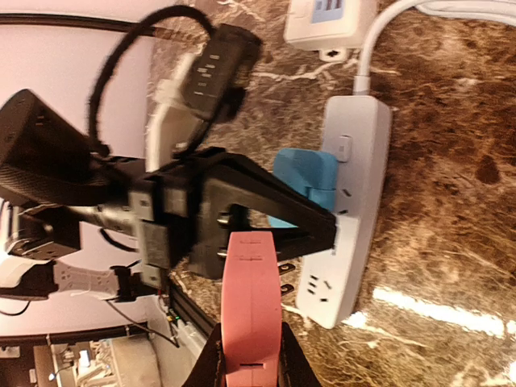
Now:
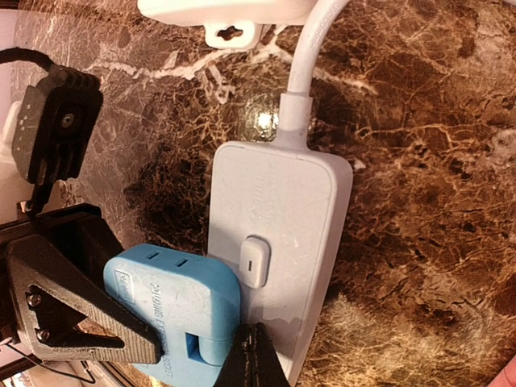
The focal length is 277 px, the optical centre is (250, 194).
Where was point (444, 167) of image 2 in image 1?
[434, 102]
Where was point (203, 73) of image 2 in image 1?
[320, 75]
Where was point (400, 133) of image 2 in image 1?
[412, 91]
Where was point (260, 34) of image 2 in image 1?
[347, 54]
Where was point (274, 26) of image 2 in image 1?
[354, 49]
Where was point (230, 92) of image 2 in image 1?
[335, 83]
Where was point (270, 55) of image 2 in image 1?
[353, 63]
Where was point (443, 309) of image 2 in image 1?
[448, 183]
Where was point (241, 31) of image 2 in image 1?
[338, 52]
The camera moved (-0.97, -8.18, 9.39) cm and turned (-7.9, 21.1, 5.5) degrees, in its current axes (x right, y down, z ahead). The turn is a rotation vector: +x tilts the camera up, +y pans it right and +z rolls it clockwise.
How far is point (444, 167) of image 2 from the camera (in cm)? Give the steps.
Same point in image 1: (434, 102)
Lens distortion: too large to triangulate
Depth by eye: about 7.5 cm
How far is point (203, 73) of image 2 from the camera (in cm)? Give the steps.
Same point in image 1: (320, 75)
Lens distortion: too large to triangulate
Depth by eye: about 12.3 cm
